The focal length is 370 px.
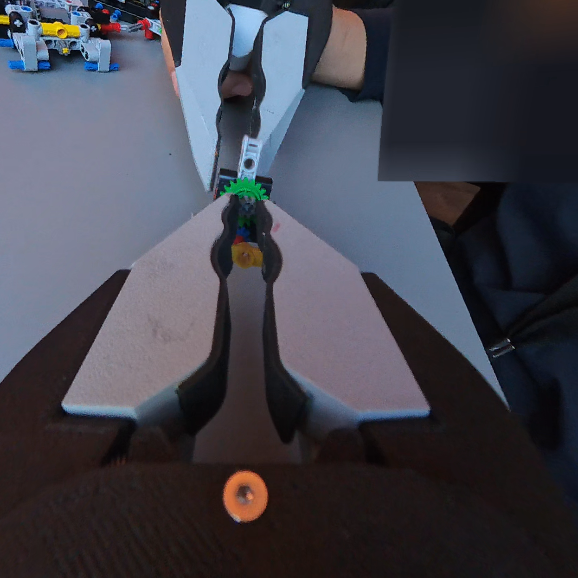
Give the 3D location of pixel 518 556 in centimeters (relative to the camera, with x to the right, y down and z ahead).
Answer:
(2.7, 3.2, 5.4)

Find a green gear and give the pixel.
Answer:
(243,189)

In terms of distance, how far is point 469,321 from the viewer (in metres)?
0.261

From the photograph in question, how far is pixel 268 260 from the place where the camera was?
0.344 ft

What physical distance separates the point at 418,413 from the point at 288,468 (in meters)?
0.026

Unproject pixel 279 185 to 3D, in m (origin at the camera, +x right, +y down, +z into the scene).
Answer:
(-0.009, -0.076, 0.257)

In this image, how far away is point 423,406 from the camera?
0.072 meters

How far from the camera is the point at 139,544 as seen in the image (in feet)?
0.160

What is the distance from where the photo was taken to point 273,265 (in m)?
0.103

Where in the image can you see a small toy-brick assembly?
(245, 227)

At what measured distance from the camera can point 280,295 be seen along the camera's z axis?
9.0cm

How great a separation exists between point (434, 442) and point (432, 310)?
7.81 inches

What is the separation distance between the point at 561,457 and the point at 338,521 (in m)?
0.254

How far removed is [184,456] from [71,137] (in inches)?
7.41

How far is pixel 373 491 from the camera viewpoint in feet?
0.186

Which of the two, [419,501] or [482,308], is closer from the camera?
[419,501]

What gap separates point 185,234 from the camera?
0.105m

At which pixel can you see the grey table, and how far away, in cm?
[45, 201], 17.8 cm
